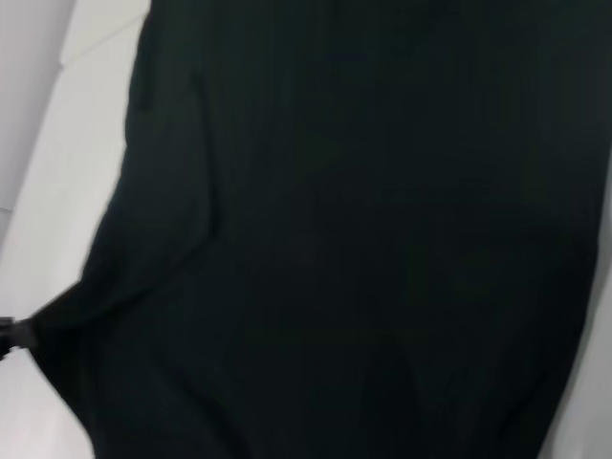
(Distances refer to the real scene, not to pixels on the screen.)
The spot at (499, 335) lies at a distance from the spot at (103, 284) of about thirty-seven centimetres.
The spot at (25, 241) has a depth from the camera of seventy-one centimetres.
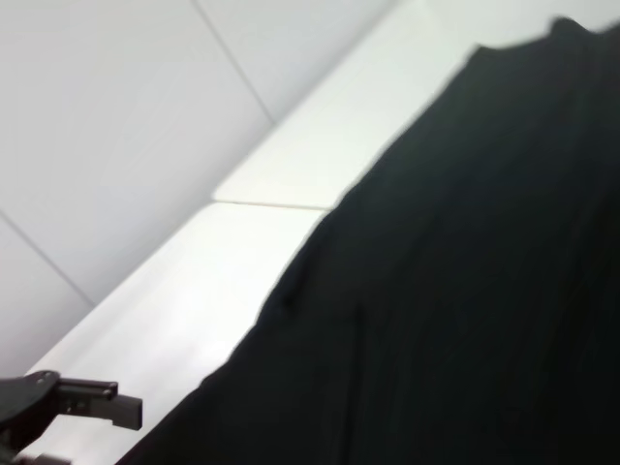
The spot at (509, 96) lies at a distance from the spot at (78, 77) of about fifty-three centimetres.
The spot at (500, 131) has a depth from the camera of fifty-seven centimetres.
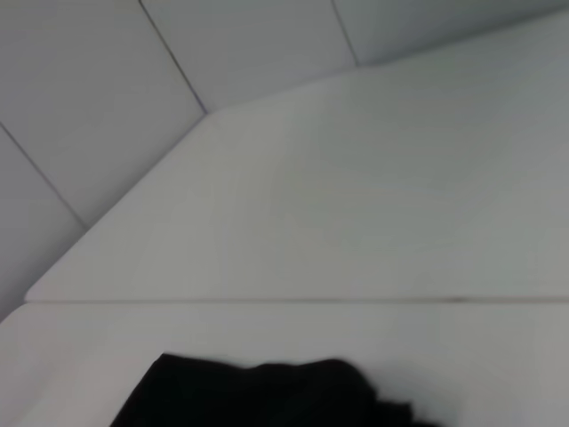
The spot at (315, 367) lies at a distance from the spot at (336, 220) of about twenty-one centimetres.
The spot at (315, 367) has a depth from the camera of forty-two centimetres.
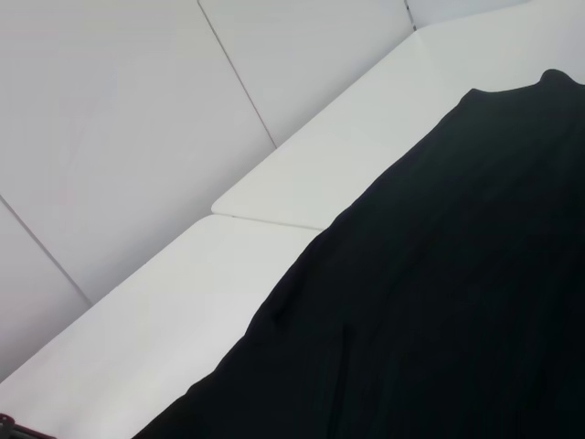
The spot at (209, 282) lies at a distance from the spot at (402, 160) of about twenty-seven centimetres.
The spot at (21, 232) has a depth from the camera of seventy-five centimetres.
